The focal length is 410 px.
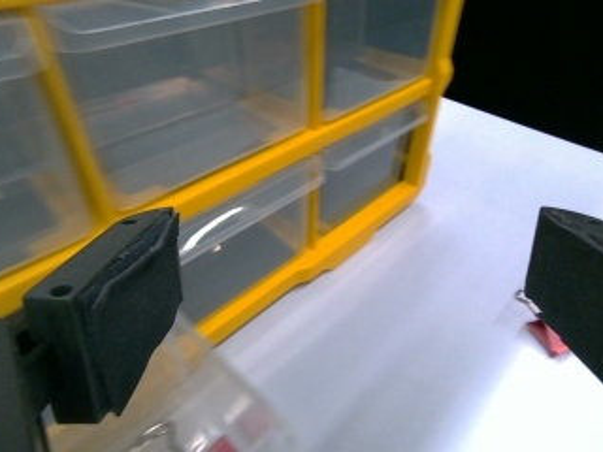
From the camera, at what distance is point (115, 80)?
0.150m

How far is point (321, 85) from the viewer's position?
224 mm

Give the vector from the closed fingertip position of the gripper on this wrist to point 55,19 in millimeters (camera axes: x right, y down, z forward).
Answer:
(-88, -62, 12)

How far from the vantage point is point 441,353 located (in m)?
0.262

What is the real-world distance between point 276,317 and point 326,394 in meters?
0.065

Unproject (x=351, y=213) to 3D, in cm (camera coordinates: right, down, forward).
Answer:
(4.0, -1.0, 32.4)

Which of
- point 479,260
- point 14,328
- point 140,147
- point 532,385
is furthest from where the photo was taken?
point 479,260

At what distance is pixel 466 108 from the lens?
1.774 feet

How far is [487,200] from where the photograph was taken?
1.269ft

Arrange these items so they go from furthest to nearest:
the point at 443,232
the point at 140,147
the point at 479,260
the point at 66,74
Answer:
the point at 443,232 > the point at 479,260 > the point at 140,147 > the point at 66,74

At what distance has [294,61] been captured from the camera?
0.205 metres

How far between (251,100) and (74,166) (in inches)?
3.28

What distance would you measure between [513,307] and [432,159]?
0.203 metres

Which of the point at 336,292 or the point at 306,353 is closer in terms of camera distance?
the point at 306,353

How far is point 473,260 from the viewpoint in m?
0.325

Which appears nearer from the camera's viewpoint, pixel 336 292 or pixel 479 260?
pixel 336 292

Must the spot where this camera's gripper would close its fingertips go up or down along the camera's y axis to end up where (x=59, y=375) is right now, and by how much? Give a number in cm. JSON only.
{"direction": "down", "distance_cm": 2.2}

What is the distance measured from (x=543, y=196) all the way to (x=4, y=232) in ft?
1.384

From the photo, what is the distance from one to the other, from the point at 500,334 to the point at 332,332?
0.116 metres

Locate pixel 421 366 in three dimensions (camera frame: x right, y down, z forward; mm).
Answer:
(76, 89, 256)

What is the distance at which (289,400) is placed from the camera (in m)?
0.240

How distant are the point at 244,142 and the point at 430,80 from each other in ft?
0.556

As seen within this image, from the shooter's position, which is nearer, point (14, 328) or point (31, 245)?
point (14, 328)

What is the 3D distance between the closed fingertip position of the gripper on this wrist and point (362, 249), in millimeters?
227

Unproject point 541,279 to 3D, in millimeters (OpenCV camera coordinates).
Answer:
(54, 12, 89)

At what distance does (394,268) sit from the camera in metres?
0.319

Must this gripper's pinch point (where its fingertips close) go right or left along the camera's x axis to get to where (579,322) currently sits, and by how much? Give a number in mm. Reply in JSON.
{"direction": "right", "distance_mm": 39}
